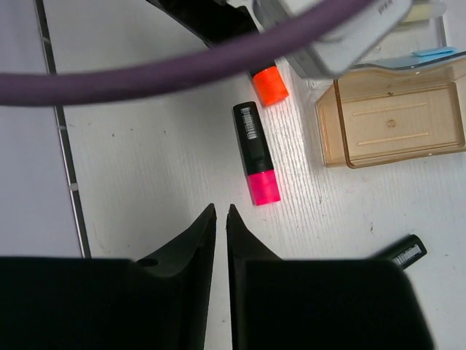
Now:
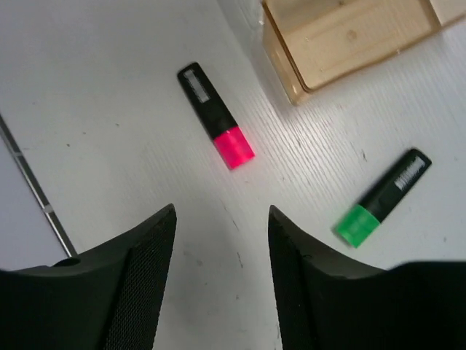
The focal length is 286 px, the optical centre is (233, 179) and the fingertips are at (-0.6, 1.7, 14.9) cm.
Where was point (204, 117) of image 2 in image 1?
[246, 152]
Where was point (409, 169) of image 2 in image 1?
[407, 252]
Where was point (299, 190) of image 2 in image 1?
[308, 241]
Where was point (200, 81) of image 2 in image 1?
[253, 120]
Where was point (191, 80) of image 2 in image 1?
[245, 116]
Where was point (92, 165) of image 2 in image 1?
[129, 160]
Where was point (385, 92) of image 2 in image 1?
[404, 180]
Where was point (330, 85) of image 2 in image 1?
[369, 166]
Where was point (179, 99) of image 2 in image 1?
[228, 129]
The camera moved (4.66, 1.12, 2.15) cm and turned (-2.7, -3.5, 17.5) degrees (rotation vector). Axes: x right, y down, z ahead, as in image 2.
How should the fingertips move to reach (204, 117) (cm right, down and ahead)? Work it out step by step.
Same point in image 1: (246, 152)
Lens distortion: small
With the camera's turn undone = (246, 152) rotated by (2.7, 3.5, -17.5) degrees = (253, 133)
Disparity in x = 253 - 204 = 49 px
Pixels from centre = 253 - 233 = 20 px
Depth = (focal length * move right - pixels from centre * move ahead) / disparity = (286 * 4.66 - 20 * 2.15) / 49 = (1332.76 - 43) / 49 = 1289.76 / 49 = 26.3 cm
Right of the camera = (x - centre x) * depth / focal length = (204 - 233) * 26.3 / 286 = -2.7 cm
Down from the camera = (y - centre y) * depth / focal length = (117 - 179) * 26.3 / 286 = -5.7 cm
Offset = (right, down, depth) - fingertips = (-2.7, -5.7, 26.3) - (-0.6, 1.7, 14.9) = (-2.1, -7.4, 11.4) cm
Between the fingers? no
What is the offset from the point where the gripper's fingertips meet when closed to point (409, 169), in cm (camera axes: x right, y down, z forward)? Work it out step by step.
Same point in image 1: (407, 252)
Lens distortion: small
With the camera's turn undone = (407, 252) rotated by (2.7, 3.5, -17.5) degrees = (443, 181)
Disparity in x = 443 - 409 = 34 px
Pixels from centre = 443 - 233 = 210 px
Depth = (focal length * move right - pixels from centre * move ahead) / disparity = (286 * 4.66 - 210 * 2.15) / 34 = (1332.76 - 451.5) / 34 = 881.26 / 34 = 25.9 cm
Right of the camera ≈ 16.2 cm
Down from the camera ≈ -0.9 cm
Offset = (right, down, depth) - fingertips = (16.2, -0.9, 25.9) - (-0.6, 1.7, 14.9) = (16.8, -2.6, 11.0) cm
Between the fingers? no
